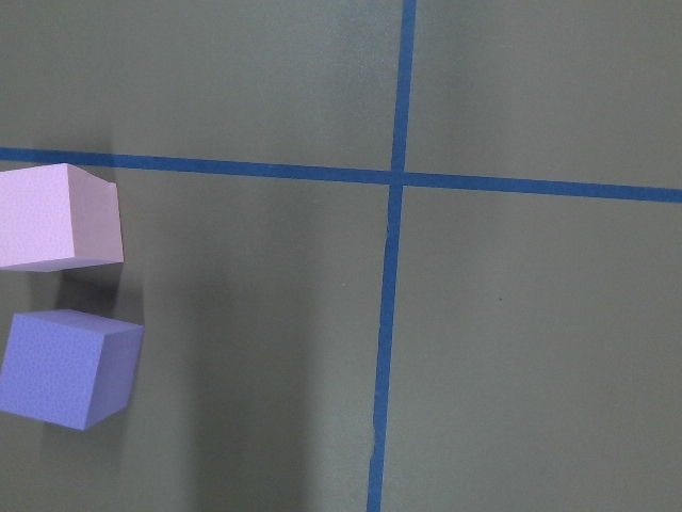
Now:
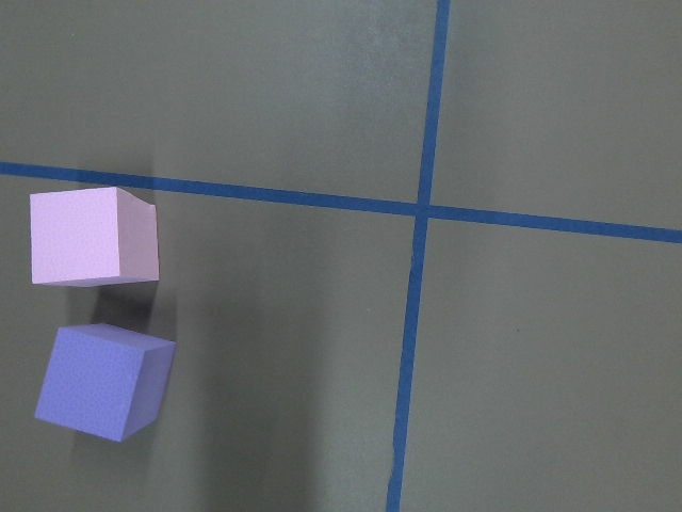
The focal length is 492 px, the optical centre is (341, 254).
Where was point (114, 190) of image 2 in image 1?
[65, 167]
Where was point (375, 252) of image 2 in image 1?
[349, 224]
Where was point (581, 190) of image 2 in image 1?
[563, 150]
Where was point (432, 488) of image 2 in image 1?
[415, 465]
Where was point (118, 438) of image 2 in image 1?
[81, 427]
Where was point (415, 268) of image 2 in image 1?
[391, 239]
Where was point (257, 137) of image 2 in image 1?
[220, 107]
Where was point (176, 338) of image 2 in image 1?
[143, 322]
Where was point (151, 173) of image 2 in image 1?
[111, 150]
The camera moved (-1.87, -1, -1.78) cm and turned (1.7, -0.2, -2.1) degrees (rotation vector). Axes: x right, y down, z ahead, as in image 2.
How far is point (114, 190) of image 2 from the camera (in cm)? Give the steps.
Match in image 1: (65, 167)
Lens distortion: small
Without the rotation = (65, 167) rotated by (-1.7, 0.2, 2.1) degrees = (72, 172)
Shift in x = 72 - 114 = -42 px
Pixels from centre = 72 - 341 = -269 px
Depth = (focal length × move right - pixels from centre × move ahead) / shift = (492 × (-1.87) - (-269) × (-1.78)) / (-42) = (-920.04 - 478.82) / (-42) = -1398.86 / (-42) = 33.3 cm
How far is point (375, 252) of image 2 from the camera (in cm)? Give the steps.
Match in image 1: (349, 224)
Lens distortion: small
Without the rotation = (349, 224) rotated by (-1.7, 0.2, 2.1) degrees = (352, 239)
Shift in x = 352 - 375 = -23 px
Pixels from centre = 352 - 341 = 11 px
Depth = (focal length × move right - pixels from centre × move ahead) / shift = (492 × (-1.87) - 11 × (-1.78)) / (-23) = (-920.04 - (-19.58)) / (-23) = -900.46 / (-23) = 39.2 cm
